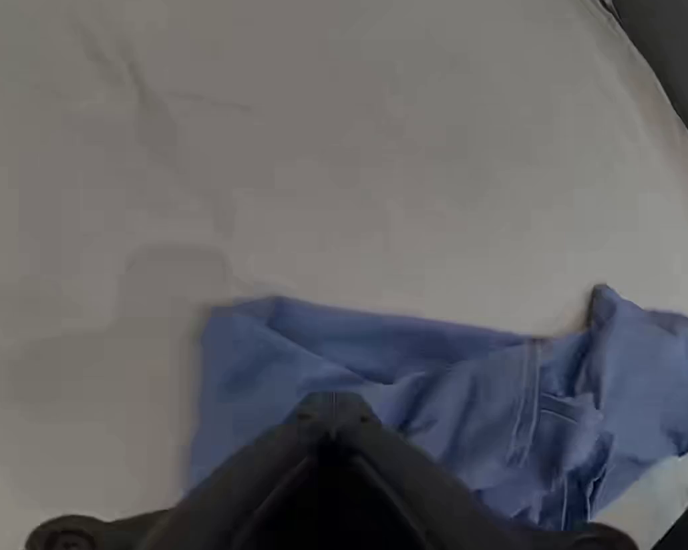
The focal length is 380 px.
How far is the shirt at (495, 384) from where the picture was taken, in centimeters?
20.0 cm.
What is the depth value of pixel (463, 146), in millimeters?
265 mm.
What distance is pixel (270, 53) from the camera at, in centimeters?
23.1 cm.
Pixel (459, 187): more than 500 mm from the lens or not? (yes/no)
No.
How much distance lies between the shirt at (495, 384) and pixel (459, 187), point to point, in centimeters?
13.2 cm.
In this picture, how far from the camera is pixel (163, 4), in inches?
8.4 in.
